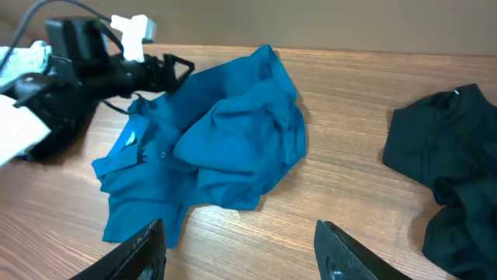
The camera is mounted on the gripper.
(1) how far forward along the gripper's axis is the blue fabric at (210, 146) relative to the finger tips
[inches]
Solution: Approx. 12.1 in.
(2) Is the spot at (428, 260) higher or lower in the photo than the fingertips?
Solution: The spot at (428, 260) is lower in the photo.
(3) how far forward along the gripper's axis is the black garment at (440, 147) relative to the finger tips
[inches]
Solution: Approx. 10.4 in.
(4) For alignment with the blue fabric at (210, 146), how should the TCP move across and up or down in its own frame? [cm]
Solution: The alignment correction needed for the blue fabric at (210, 146) in the gripper's frame is 6.2 cm left and 11.6 cm down.
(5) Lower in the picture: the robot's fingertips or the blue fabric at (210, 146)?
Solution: The robot's fingertips are lower in the picture.
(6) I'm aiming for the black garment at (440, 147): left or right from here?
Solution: Right for the black garment at (440, 147).
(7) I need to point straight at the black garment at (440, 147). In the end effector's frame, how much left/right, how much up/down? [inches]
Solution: The alignment correction needed for the black garment at (440, 147) in the tool frame is 11.4 in right and 3.7 in down.
